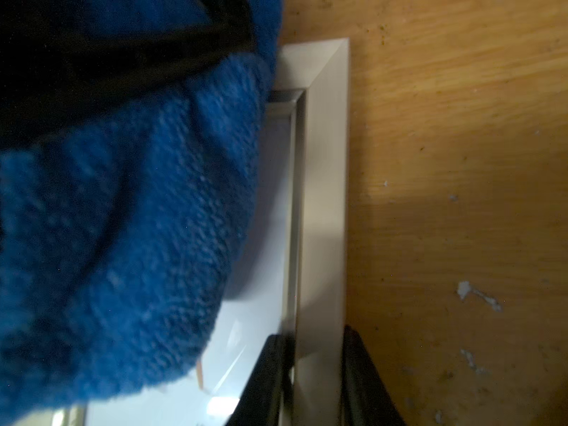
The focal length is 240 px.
Which is closest to the camera between pixel x=135, y=22 and pixel x=358, y=258?
A) pixel x=135, y=22
B) pixel x=358, y=258
A
does pixel x=556, y=331 sit further than 20 centimetres away from the lens
A) Yes
B) No
B
Please determine how far apart pixel x=392, y=62 and pixel x=381, y=213 are.
A) 3.3 centimetres
B) 6.5 centimetres
B
What depth does the camera see pixel x=448, y=309 at?
A) 8.9 centimetres
B) 3.1 centimetres
C) 4.4 centimetres
D) 6.3 centimetres
A
Checking: how far is pixel x=287, y=257 from my camera right now?
A) 9.8 centimetres
B) 5.9 centimetres
A
